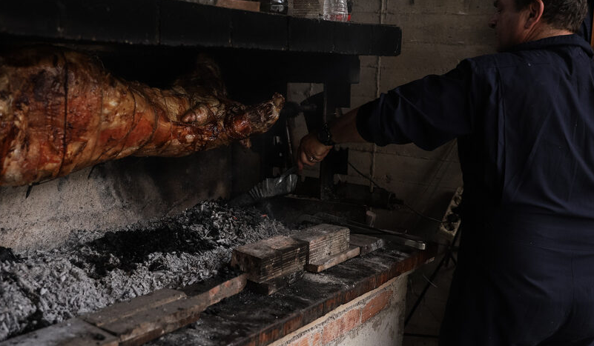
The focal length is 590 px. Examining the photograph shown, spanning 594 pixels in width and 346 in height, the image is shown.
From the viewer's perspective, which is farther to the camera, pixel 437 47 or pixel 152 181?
pixel 437 47

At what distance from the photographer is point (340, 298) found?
2475mm

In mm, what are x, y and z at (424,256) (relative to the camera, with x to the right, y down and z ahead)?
(664, 439, 3196)

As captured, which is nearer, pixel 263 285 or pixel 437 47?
pixel 263 285

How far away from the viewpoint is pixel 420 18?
3927 mm

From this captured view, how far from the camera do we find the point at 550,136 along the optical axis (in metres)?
2.43

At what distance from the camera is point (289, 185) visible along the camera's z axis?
3479 mm

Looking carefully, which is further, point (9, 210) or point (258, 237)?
point (258, 237)

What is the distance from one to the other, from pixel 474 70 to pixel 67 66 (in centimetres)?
157

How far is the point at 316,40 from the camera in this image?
2.55 metres

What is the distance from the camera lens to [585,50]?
2.63 m

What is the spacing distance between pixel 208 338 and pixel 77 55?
113 cm

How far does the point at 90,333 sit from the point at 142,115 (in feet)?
3.15

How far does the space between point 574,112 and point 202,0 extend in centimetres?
155

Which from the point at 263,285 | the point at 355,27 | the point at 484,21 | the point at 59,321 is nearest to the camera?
the point at 59,321

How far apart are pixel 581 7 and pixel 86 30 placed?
2035 mm

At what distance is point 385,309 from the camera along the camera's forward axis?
3.19 meters

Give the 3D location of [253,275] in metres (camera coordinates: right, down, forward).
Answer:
(-0.18, 0.41, 2.36)

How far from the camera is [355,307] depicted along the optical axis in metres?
2.86

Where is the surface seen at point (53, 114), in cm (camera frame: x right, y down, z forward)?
(-86, -21, 203)

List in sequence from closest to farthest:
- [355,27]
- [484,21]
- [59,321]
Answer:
1. [59,321]
2. [355,27]
3. [484,21]

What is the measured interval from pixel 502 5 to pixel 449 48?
3.85ft

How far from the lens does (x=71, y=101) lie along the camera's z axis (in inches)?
81.2
